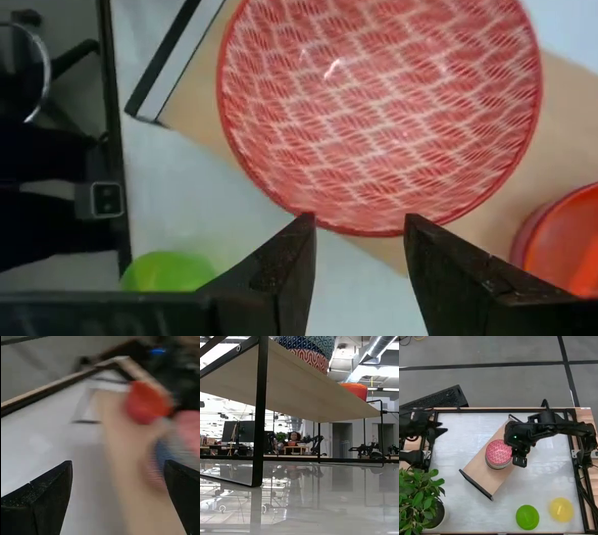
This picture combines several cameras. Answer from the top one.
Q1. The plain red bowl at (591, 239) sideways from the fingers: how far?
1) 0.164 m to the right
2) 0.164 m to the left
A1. 1

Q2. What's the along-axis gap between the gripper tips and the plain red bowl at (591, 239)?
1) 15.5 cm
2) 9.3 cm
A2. 2

